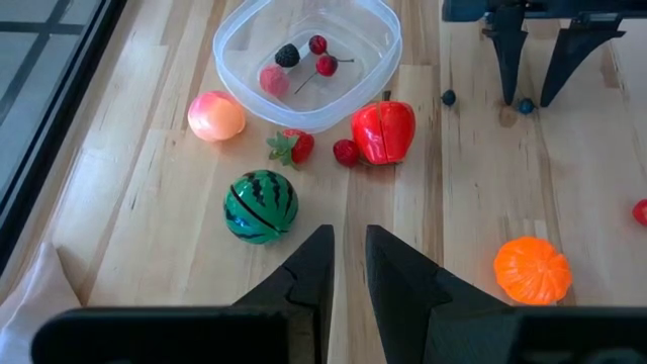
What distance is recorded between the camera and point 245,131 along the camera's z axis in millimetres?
343

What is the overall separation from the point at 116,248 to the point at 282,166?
0.571ft

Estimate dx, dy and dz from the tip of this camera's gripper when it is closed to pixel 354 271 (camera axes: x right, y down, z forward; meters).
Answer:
(0.014, 0.055, 0.172)

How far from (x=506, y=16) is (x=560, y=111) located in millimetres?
115

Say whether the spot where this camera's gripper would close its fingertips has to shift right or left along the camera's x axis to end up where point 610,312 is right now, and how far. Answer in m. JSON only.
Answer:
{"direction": "right", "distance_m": 0.021}

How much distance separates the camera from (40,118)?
0.354 metres

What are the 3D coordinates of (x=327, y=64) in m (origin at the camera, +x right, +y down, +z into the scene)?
(0.001, -0.129, 0.350)

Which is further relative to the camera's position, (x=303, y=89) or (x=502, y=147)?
(x=303, y=89)

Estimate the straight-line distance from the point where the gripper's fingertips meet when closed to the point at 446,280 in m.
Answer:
0.044

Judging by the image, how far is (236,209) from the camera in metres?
0.253

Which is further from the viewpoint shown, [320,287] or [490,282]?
[490,282]

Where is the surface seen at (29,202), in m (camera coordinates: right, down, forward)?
(-0.299, 0.018, 0.327)

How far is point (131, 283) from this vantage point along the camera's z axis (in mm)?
293

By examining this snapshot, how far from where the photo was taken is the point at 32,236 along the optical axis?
1.042 feet

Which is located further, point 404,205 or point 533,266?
point 404,205

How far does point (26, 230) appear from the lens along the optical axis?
320 mm

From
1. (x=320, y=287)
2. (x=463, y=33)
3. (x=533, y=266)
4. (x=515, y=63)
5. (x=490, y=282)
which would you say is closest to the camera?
(x=320, y=287)

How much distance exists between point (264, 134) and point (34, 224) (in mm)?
244

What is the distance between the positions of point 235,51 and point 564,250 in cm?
39.2

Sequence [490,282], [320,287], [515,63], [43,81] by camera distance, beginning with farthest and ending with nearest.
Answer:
[43,81] > [515,63] > [490,282] > [320,287]

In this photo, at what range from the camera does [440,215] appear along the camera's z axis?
29.3 centimetres

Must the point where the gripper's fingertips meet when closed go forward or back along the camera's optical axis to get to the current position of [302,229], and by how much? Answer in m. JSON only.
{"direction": "forward", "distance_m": 0.189}

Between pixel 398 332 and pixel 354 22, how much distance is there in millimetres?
386

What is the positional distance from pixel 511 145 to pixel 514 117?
0.104 ft

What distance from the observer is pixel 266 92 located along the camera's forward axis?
35.7 centimetres

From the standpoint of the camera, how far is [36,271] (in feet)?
0.912

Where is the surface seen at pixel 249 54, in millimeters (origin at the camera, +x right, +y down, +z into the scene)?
(-90, -153, 382)
